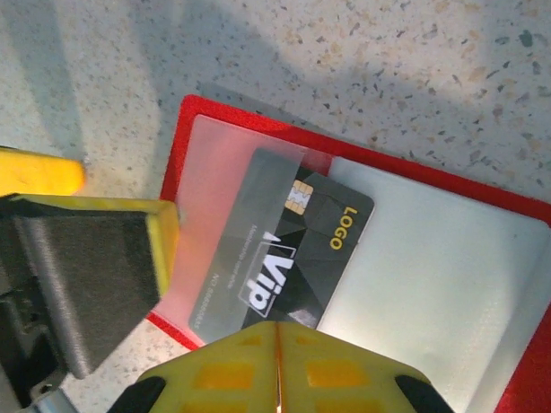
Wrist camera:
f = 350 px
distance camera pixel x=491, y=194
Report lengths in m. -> 0.106m
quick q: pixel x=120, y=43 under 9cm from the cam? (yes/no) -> no
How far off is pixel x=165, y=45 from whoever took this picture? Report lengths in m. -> 0.181m
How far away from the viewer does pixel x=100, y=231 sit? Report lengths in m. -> 0.106m
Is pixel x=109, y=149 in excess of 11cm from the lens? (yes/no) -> yes
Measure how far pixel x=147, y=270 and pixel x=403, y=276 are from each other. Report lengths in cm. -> 8.9cm
